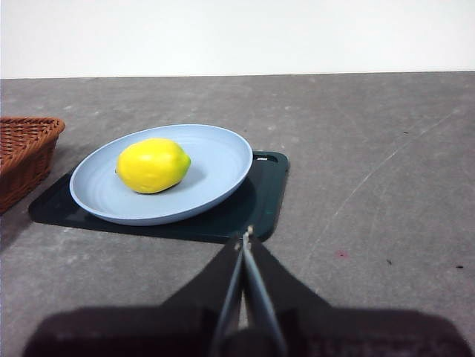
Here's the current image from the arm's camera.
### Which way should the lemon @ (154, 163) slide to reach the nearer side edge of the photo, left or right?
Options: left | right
left

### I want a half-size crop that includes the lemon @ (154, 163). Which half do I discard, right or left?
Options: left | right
right

